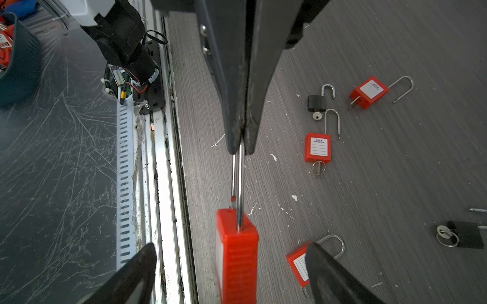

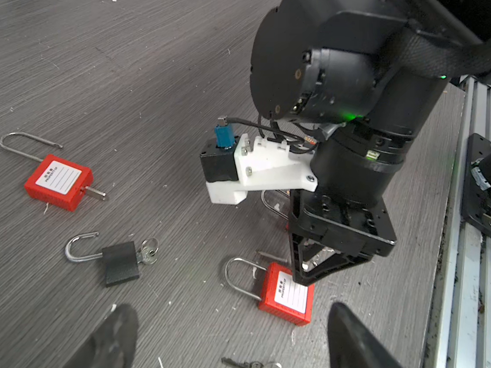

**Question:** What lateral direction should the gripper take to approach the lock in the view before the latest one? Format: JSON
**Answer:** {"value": "right"}

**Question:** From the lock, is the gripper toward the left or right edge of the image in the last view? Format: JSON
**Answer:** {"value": "right"}

